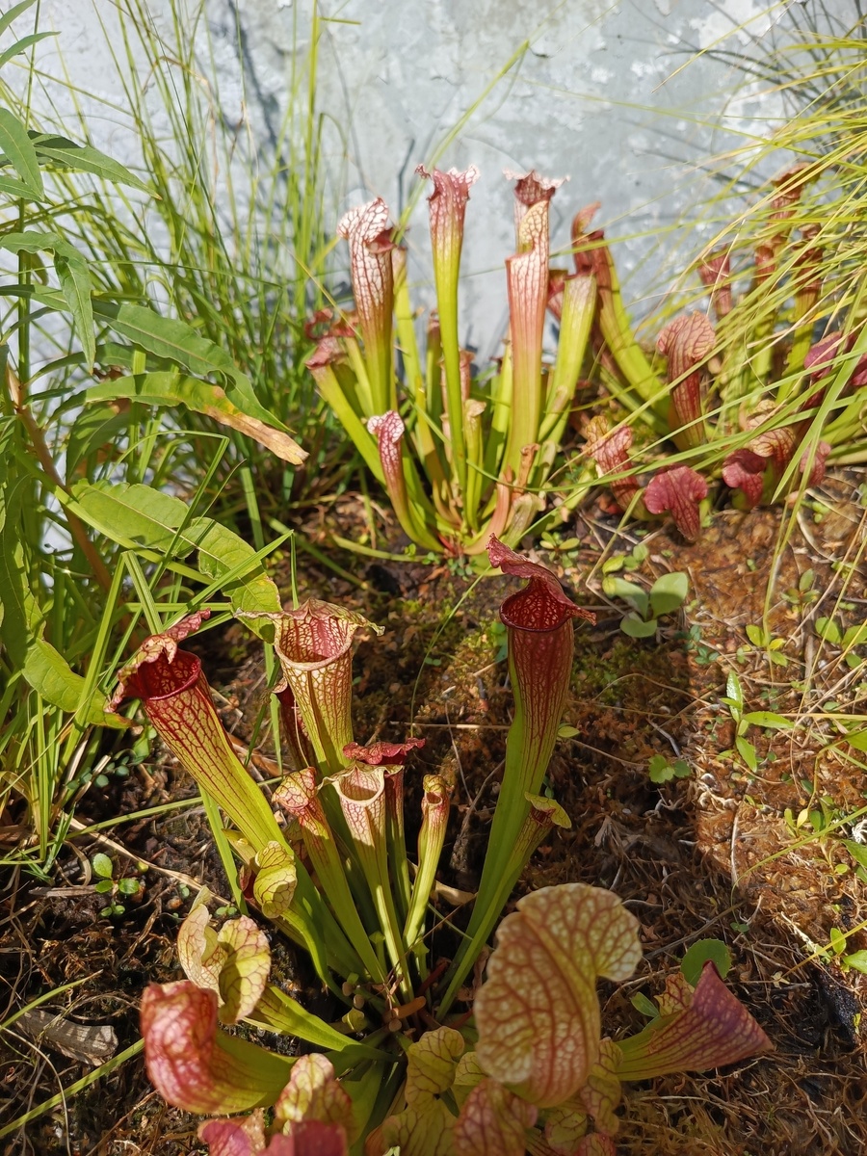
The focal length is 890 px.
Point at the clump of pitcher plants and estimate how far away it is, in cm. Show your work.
Position in the image: (439, 399)
Endpoints: (450, 170), (460, 548)
Apparent size = sqrt((460 - 450)^2 + (548 - 170)^2) = 378 px
True size: about 26.6 cm
Distance = focal length * true size / apparent size = 890 * 26.6 / 378 = 62.6 cm
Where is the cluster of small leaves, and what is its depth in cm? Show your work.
Position in the image: (647, 600)
Endpoints: (609, 596), (688, 589)
Apparent size = sqrt((688 - 609)^2 + (596 - 589)^2) = 79 px
True size: about 5.5 cm
Distance = focal length * true size / apparent size = 890 * 5.5 / 79 = 62.0 cm
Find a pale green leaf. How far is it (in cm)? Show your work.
Position in the image: (201, 405)
Endpoints: (106, 380), (305, 453)
Apparent size = sqrt((305 - 106)^2 + (453 - 380)^2) = 212 px
True size: about 11.6 cm
Distance = focal length * true size / apparent size = 890 * 11.6 / 212 = 48.7 cm
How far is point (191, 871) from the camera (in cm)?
52.7
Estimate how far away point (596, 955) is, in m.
0.333
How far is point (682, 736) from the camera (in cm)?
56.2
